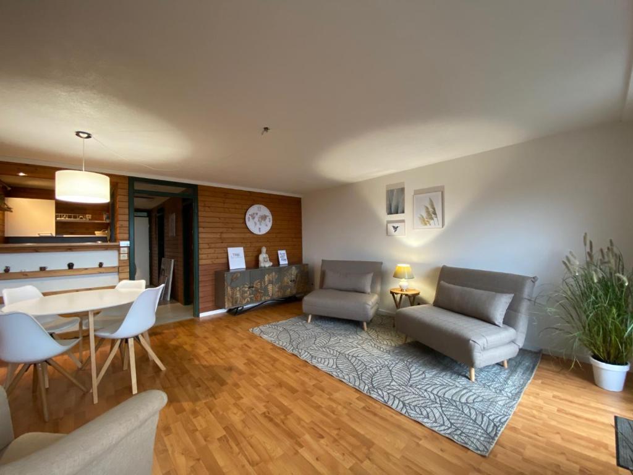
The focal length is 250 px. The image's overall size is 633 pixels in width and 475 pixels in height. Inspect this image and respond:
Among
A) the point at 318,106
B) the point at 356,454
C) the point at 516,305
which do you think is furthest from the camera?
the point at 516,305

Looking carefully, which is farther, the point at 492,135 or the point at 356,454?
the point at 492,135

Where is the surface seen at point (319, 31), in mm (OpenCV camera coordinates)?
(16, -996, 1210)

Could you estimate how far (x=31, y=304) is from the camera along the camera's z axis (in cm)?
217

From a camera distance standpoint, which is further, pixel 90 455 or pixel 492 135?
pixel 492 135

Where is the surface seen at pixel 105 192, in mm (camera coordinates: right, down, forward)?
(-1917, -407, 2273)

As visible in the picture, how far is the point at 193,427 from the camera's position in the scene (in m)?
1.72

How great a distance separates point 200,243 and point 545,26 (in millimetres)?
4392

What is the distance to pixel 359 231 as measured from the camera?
452 centimetres

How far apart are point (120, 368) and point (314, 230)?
12.3 feet

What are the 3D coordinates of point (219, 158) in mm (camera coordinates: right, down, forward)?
(-1187, -961, 3053)

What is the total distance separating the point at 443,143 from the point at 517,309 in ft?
6.09

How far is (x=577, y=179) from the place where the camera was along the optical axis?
2471mm

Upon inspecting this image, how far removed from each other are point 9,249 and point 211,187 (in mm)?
2458

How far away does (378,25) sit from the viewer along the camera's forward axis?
3.89 feet

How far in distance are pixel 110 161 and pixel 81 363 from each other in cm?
228

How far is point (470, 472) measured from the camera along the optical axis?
138 centimetres

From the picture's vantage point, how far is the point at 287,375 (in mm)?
2375

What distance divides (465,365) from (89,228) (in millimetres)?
6524

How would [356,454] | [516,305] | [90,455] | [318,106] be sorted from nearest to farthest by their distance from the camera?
[90,455] < [356,454] < [318,106] < [516,305]

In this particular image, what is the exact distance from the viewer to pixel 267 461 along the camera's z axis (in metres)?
1.46

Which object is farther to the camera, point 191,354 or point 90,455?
point 191,354

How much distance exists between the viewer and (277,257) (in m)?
5.21
